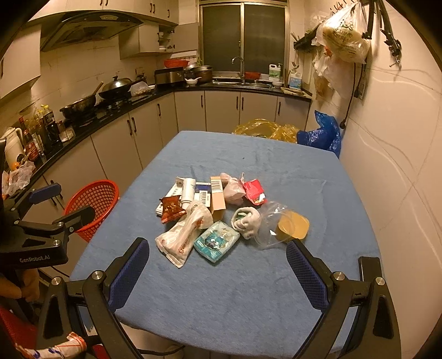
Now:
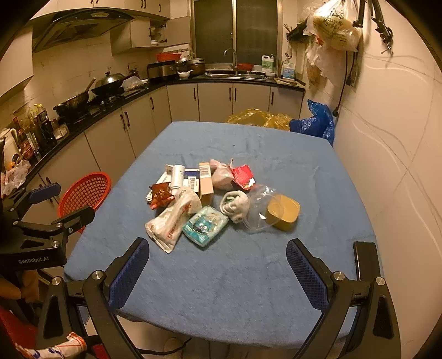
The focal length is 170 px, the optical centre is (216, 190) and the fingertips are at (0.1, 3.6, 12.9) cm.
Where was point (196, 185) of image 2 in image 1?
[208, 199]
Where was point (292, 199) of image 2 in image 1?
[302, 216]
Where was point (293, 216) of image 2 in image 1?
[303, 232]
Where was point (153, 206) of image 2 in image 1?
[164, 220]
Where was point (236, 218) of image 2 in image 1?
[247, 234]
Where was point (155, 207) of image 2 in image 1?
[166, 221]
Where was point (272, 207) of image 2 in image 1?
[283, 224]
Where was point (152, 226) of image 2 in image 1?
[163, 240]
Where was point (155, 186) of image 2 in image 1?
[166, 199]
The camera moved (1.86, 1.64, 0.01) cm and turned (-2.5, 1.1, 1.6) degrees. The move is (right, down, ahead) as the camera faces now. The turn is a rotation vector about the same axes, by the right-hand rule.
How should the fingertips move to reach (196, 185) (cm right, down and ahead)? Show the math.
In image 1: (208, 199)
Lens distortion: small
Without the rotation = (208, 199) rotated by (2.5, -1.1, -1.6) degrees = (205, 192)
Shift in x = 205 − 196 = 9 px, too small to triangulate
Depth by eye ≈ 36.3 cm
Right of the camera = (x − centre x) × depth ÷ focal length = (196 − 216) × 36.3 ÷ 170 = -4.3 cm
Down from the camera = (y − centre y) × depth ÷ focal length = (185 − 190) × 36.3 ÷ 170 = -1.1 cm
From the fingertips = (right, down, depth) − fingertips = (-4.3, -1.1, 36.3) − (0.1, 3.6, 12.9) = (-4.4, -4.7, 23.4) cm
Would closing now pinch that exact spot? no
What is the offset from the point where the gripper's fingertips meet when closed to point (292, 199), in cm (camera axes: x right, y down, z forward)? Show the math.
In image 1: (302, 216)
Lens distortion: too large to triangulate
Depth by eye ≈ 33.8 cm
Right of the camera ≈ 16.1 cm
Down from the camera ≈ 1.9 cm
From the fingertips = (right, down, depth) − fingertips = (16.1, 1.9, 33.8) − (0.1, 3.6, 12.9) = (16.0, -1.7, 20.9) cm
Would closing now pinch that exact spot? no
